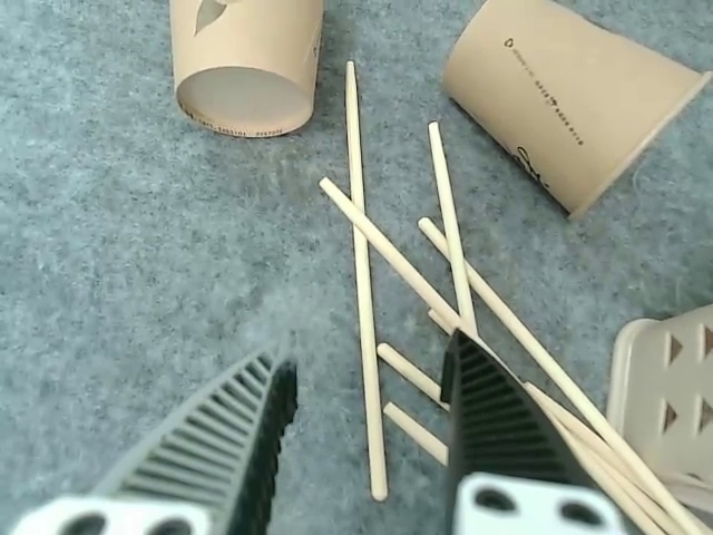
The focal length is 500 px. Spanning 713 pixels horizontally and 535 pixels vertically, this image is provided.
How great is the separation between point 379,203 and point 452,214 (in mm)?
32

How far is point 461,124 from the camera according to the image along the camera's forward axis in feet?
0.772

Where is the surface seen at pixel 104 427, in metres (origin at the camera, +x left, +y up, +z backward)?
(0.088, -0.055, -0.177)

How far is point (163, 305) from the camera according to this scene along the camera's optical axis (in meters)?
0.193

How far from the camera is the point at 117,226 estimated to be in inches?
7.90

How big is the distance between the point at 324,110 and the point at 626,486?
0.635 feet

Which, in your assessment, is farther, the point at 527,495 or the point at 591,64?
the point at 591,64

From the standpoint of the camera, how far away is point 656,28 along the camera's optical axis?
270mm

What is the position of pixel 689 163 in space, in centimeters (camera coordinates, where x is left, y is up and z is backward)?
(-16.1, 5.2, -24.3)

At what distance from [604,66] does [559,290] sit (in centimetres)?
8.8

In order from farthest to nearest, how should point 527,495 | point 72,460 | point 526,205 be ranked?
1. point 526,205
2. point 72,460
3. point 527,495

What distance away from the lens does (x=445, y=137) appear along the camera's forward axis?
0.232 meters

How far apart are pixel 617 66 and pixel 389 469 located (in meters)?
0.164

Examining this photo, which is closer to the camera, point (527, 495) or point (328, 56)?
point (527, 495)

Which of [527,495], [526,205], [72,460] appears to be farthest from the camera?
[526,205]

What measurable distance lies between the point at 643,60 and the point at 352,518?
7.42 inches

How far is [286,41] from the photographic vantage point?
182 mm

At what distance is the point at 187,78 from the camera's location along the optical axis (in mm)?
182

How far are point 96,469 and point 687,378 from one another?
204 mm

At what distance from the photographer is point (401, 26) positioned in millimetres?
247

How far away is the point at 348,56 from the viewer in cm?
24.0

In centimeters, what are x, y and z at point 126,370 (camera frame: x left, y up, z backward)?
(8.3, -3.7, -18.4)

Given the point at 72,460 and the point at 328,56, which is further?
the point at 328,56
